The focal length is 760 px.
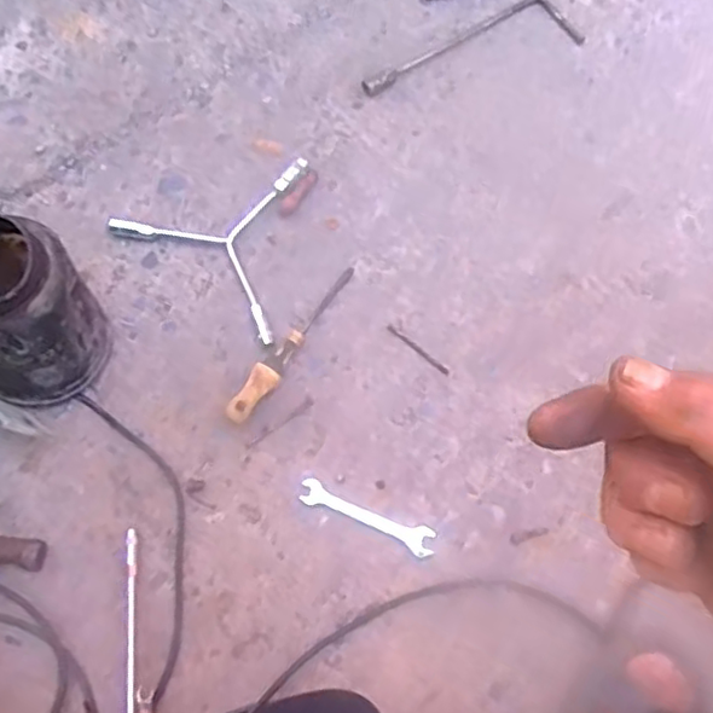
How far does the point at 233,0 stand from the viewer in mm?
1008

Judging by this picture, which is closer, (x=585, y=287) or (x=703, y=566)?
(x=703, y=566)

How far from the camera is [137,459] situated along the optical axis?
784mm

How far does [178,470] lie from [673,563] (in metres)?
0.599

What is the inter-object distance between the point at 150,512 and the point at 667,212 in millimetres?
678

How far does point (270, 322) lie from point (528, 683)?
449mm

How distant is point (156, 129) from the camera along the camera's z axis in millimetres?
940

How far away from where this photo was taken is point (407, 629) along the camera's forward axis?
0.739 metres

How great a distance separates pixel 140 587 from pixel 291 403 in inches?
9.37

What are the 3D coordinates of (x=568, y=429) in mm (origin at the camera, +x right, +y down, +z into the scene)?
(72, 25, 257)

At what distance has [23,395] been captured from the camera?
785mm

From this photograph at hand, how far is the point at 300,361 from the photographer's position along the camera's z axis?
32.45 inches

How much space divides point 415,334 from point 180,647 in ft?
1.313

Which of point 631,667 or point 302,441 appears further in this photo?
point 302,441

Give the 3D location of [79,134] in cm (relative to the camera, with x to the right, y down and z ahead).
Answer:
(-33.9, -27.1, 92.5)

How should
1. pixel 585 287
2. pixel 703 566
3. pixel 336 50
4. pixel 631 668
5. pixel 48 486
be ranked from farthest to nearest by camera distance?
pixel 336 50, pixel 585 287, pixel 48 486, pixel 631 668, pixel 703 566

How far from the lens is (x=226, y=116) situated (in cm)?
94.4

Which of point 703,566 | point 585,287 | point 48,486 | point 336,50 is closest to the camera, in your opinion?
point 703,566

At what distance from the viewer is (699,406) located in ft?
0.730

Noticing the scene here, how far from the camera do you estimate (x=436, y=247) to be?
881 mm

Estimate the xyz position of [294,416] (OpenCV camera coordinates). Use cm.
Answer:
(-6.6, 6.4, 80.7)

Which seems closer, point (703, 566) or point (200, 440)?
point (703, 566)

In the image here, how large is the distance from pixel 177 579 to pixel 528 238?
53.7 cm
